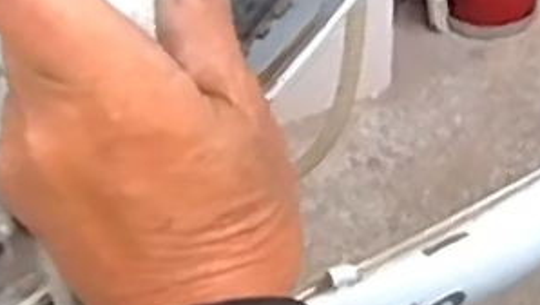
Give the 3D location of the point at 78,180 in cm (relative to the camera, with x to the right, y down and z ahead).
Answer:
(-4.8, 0.7, 26.6)

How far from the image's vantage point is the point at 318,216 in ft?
3.673

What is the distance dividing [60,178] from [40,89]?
0.023 metres

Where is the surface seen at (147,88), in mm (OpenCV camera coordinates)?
(-30, -16, 260)

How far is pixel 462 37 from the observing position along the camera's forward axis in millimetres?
1321

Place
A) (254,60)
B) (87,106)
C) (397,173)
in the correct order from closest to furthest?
(87,106) < (254,60) < (397,173)

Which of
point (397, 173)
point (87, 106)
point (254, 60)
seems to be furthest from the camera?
point (397, 173)

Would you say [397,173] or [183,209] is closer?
[183,209]

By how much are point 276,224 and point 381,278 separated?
0.696ft

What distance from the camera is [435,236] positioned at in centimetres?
49.6

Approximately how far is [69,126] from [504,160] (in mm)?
964

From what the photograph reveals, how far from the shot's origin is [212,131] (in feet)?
0.886

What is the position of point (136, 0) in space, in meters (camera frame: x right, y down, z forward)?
(-0.034, -0.039, 0.268)

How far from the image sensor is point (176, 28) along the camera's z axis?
276 millimetres

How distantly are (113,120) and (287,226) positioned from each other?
60 millimetres

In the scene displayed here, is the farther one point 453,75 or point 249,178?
point 453,75

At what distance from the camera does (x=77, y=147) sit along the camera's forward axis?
0.859 ft

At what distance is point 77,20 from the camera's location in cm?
25.6

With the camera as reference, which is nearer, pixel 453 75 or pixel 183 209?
pixel 183 209

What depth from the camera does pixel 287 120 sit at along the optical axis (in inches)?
48.66

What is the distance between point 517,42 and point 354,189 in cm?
32.2

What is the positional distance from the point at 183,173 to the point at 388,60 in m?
1.032

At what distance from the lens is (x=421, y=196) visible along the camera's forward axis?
1.128m
